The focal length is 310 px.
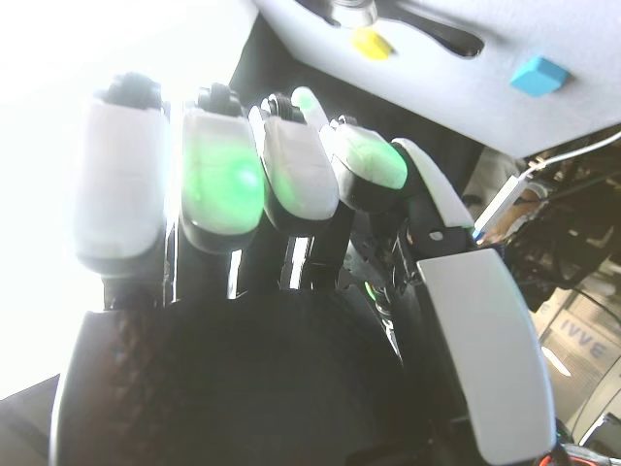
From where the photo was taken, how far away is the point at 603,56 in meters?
0.26

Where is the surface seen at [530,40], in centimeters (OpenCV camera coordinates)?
(21.6, -20.8, 28.9)

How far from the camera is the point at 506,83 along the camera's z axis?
38.1cm

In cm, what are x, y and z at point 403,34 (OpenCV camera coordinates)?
(12.0, -28.4, 39.5)

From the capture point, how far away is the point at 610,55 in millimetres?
255

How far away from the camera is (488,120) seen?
51.8 cm

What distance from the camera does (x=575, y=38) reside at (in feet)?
0.85

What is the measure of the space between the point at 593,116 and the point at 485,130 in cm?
21.9

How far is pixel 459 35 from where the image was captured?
1.058ft

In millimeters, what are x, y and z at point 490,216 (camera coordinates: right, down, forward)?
(245, -46, 419)

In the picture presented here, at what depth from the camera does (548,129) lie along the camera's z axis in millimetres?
438

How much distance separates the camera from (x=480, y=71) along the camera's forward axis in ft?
1.27

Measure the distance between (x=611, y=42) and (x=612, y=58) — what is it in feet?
0.08

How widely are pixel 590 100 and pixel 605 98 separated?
1.8 cm

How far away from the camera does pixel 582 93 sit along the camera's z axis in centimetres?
32.4
